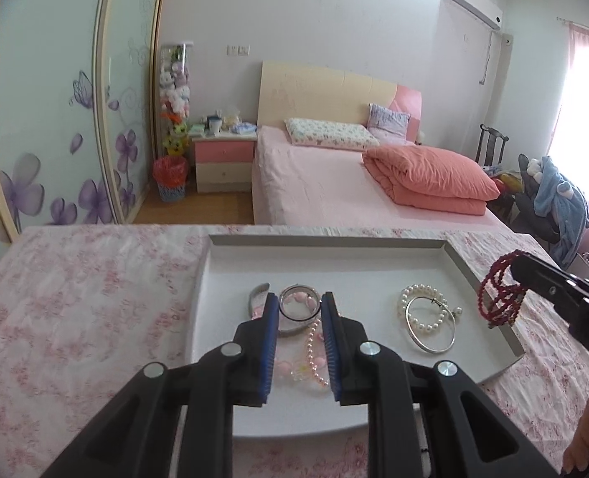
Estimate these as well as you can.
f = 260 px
Tell me the distance between the camera and the surface at x=285, y=417. Measure in meters.
Approx. 0.16 m.
Tell me the distance between the camera and the surface at x=235, y=131. Measure in meters.
Approx. 1.73 m.
Tell me the distance between the camera and the surface at x=399, y=207. Measure in meters.
Approx. 1.15 m.
Tell me the distance between the camera and the surface at x=157, y=91. Measure in meters.
Approx. 1.51 m.
Tell me the distance between the camera and the surface at x=242, y=83. Measure in meters.
Approx. 1.74 m.
Tell me the distance between the camera and the surface at x=440, y=126. Measure in meters.
Approx. 2.22 m.
Estimate the camera's range to the surface at x=321, y=62. Measure in meters.
Approx. 1.73 m.
